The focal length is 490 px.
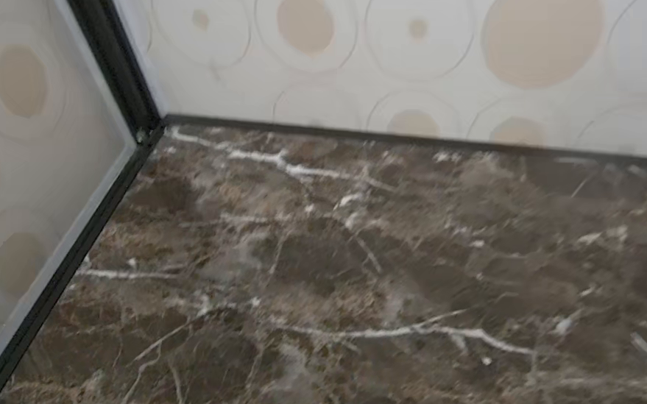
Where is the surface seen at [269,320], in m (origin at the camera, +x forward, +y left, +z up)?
(0.394, 0.042, -0.091)

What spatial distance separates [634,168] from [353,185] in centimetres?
27.2

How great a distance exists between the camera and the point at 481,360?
1.153 feet

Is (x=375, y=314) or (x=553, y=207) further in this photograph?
(x=553, y=207)

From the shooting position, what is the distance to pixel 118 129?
610 mm

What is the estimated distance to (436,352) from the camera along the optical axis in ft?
1.18

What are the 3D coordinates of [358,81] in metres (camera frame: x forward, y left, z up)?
(0.536, -0.039, 0.117)

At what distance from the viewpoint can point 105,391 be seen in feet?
1.21

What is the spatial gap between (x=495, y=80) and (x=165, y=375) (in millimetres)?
395

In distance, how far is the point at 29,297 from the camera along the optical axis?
0.49m

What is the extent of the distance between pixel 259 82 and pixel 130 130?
175mm

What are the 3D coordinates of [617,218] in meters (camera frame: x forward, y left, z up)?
(0.426, -0.264, -0.015)

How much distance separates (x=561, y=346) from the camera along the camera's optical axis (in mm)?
351

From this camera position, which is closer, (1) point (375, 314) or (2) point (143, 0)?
(1) point (375, 314)

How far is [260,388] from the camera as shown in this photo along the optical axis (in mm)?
357

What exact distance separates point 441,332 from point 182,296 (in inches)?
8.52

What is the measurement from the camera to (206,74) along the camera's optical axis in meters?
0.58

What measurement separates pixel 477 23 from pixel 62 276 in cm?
46.2

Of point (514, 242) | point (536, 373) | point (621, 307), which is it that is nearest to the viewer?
point (536, 373)

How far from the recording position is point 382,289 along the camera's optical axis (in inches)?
15.85

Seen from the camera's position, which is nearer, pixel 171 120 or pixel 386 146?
pixel 386 146

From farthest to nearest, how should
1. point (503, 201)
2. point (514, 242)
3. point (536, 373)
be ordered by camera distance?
point (503, 201) → point (514, 242) → point (536, 373)

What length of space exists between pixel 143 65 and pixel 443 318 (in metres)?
0.43
